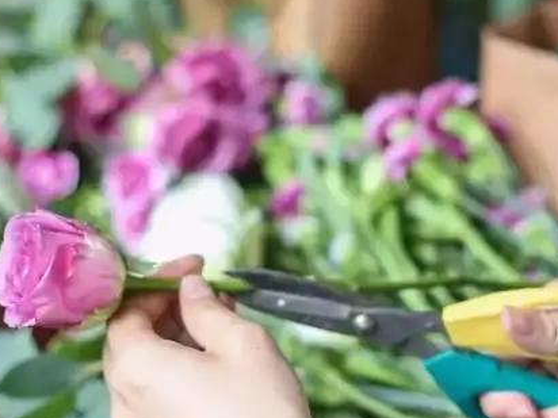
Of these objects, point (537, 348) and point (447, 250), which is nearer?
point (537, 348)

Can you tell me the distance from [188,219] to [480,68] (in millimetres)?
342

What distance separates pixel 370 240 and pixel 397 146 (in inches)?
3.1

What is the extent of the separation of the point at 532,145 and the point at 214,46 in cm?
23

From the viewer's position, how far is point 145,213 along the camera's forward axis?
972mm

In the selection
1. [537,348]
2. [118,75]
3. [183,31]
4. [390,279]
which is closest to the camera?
[537,348]

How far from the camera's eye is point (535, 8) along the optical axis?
1054 mm

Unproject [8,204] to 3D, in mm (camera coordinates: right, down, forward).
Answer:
(-181, -3, 1025)

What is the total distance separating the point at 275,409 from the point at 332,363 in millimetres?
266

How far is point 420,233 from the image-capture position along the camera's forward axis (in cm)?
94

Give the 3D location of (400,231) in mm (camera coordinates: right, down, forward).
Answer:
(75, 14, 930)

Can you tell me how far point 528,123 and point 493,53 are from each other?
0.19 feet

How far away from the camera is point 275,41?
120 centimetres

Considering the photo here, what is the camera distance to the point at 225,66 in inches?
41.0

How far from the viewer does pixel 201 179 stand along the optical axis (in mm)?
985

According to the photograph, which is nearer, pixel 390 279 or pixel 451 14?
pixel 390 279

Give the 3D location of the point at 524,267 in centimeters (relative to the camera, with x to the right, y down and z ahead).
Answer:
(15, 4, 92)

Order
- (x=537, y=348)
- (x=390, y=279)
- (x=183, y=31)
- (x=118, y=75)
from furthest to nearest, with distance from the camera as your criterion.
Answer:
(x=183, y=31)
(x=118, y=75)
(x=390, y=279)
(x=537, y=348)

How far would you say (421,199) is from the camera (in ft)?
3.09

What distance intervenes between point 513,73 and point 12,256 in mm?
488

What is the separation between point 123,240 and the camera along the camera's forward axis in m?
0.98

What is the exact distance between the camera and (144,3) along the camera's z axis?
117cm
